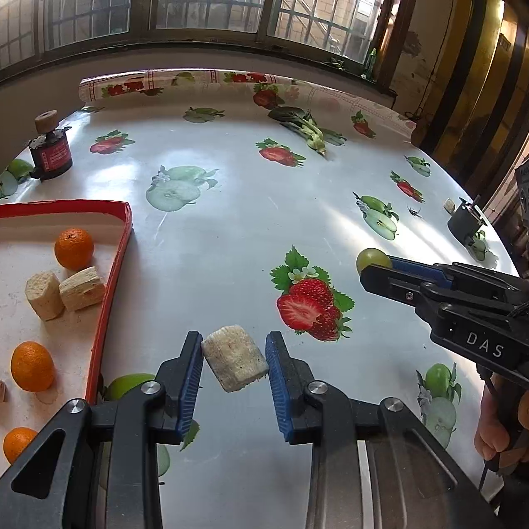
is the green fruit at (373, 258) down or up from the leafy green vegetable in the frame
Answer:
down
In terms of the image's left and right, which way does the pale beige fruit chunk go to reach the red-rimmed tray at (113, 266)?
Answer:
left
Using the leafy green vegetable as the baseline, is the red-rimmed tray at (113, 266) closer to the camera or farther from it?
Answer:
closer
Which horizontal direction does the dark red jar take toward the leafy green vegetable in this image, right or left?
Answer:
right
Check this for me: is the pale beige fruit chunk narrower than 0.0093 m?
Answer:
no
